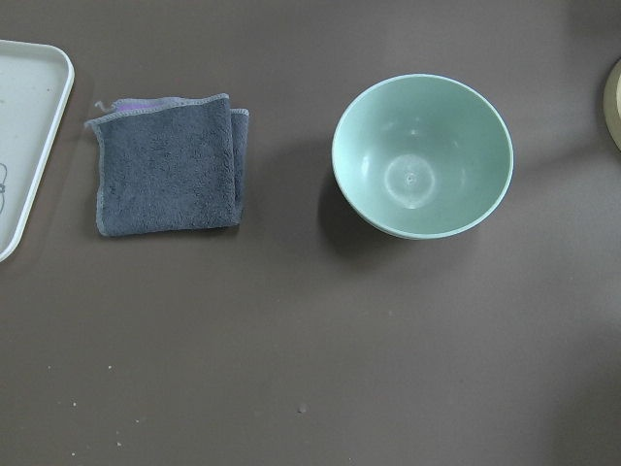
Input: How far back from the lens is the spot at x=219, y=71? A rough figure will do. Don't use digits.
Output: Forty-three centimetres.
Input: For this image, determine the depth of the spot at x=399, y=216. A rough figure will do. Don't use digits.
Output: Thirty-seven centimetres.
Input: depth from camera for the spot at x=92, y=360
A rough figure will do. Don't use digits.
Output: Thirty-seven centimetres.
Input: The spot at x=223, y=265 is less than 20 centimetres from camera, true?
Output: No.
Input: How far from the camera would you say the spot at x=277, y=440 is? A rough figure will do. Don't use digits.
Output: Thirty-four centimetres.
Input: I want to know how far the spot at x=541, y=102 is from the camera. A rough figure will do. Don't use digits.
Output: Forty centimetres.
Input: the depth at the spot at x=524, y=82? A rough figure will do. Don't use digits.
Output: Forty-one centimetres.
